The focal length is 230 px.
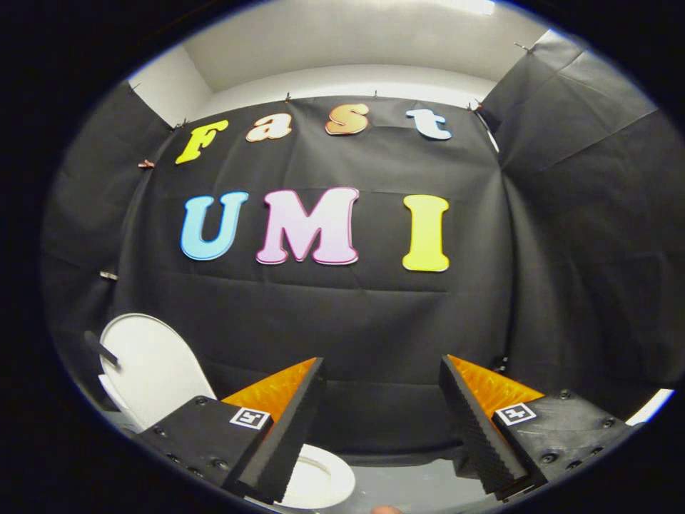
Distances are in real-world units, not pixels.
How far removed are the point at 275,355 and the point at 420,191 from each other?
0.848 m

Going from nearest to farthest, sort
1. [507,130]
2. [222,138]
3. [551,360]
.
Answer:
1. [551,360]
2. [507,130]
3. [222,138]

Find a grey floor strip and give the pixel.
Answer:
[412, 485]

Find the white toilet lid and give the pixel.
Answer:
(148, 368)

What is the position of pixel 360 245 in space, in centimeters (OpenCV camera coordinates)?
(5.9, -4.2, 77.4)

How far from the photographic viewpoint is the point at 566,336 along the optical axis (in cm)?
43.7

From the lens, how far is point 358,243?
777 millimetres

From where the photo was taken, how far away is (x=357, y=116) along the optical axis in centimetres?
95.7

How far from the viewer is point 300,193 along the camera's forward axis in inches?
33.60

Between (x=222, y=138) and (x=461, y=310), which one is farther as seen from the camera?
(x=222, y=138)

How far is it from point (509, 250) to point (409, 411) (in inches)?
30.58

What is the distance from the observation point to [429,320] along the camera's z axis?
2.281 ft

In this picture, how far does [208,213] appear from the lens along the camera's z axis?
87.8 cm

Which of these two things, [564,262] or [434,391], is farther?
[434,391]

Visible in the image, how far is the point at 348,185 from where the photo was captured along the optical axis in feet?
2.754

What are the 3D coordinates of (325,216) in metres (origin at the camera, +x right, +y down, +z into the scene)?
(-0.062, -0.162, 0.813)

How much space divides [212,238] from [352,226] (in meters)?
0.562

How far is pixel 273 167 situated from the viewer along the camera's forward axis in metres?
0.911

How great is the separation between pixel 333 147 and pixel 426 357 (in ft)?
3.305
